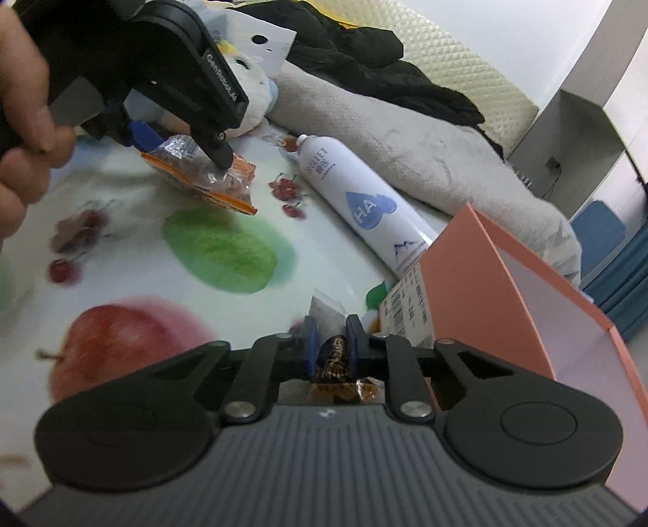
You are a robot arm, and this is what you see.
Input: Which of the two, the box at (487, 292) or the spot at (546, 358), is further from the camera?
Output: The box at (487, 292) is farther.
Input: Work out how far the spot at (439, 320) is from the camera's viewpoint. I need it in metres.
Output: 0.166 metres.
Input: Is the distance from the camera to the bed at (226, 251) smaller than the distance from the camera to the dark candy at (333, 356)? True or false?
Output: False
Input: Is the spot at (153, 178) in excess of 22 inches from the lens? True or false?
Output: False
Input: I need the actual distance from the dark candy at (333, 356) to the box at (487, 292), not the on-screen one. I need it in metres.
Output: Estimated: 0.084 metres.
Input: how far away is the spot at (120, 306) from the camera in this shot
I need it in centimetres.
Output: I'd estimate 14.5 centimetres.
